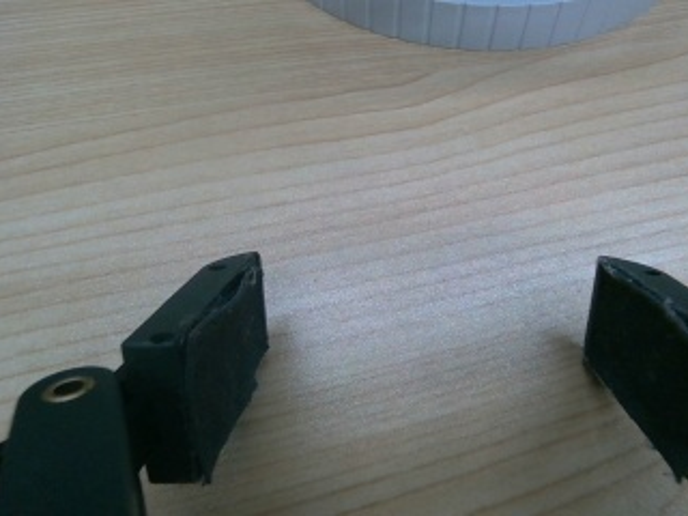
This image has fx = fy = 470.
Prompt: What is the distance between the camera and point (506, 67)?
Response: 14.7 centimeters, roughly.

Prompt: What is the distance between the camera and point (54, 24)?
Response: 16.9 centimeters, roughly.

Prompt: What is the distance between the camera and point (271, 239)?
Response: 12.1 centimeters, roughly.

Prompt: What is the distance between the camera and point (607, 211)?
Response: 11.8 centimeters, roughly.

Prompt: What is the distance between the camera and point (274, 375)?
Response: 10.4 centimeters, roughly.

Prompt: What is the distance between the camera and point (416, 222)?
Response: 12.0 centimeters, roughly.

